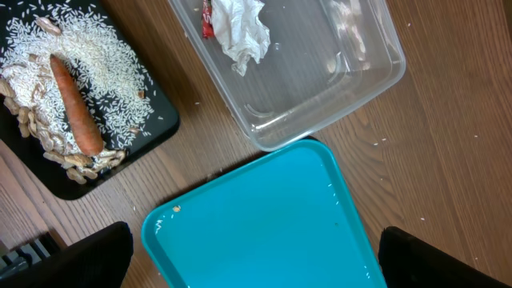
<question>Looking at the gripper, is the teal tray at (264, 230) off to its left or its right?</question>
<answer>Easy: right.</answer>
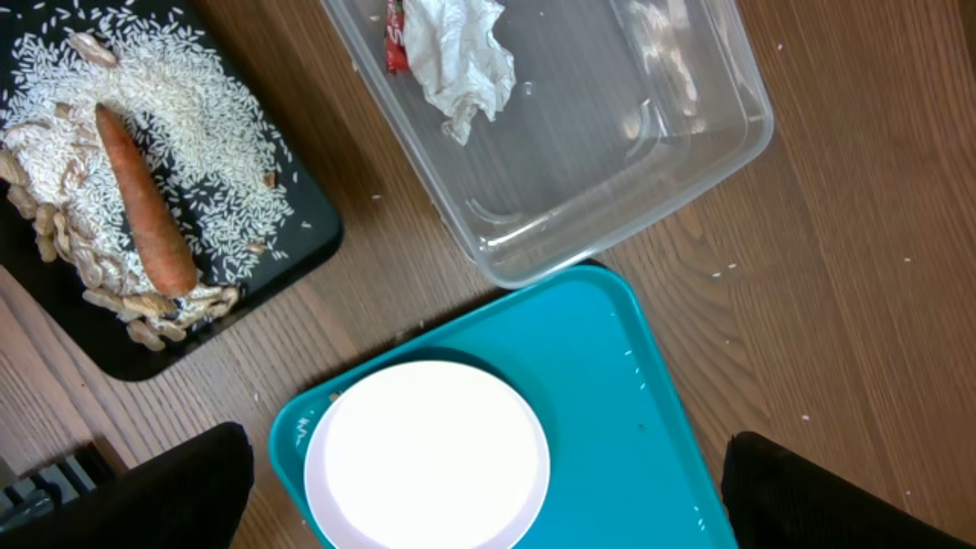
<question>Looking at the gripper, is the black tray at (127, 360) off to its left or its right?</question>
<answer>Easy: left.</answer>
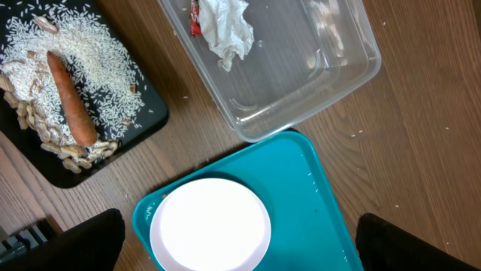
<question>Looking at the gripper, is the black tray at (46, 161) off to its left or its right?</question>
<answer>Easy: left.</answer>
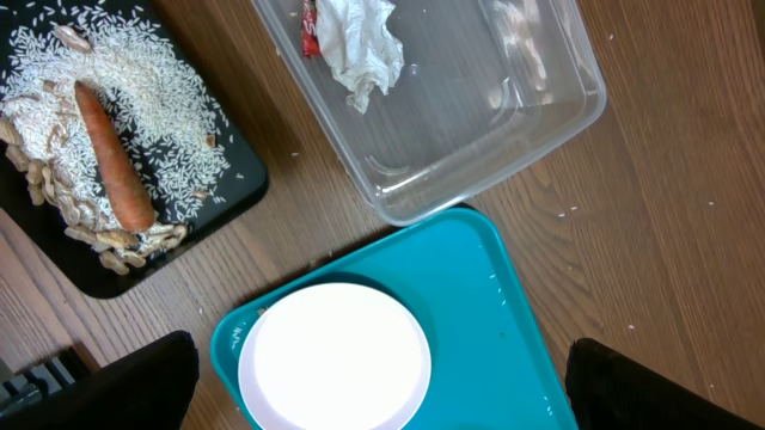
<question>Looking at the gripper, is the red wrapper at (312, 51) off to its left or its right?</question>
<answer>Easy: left.</answer>
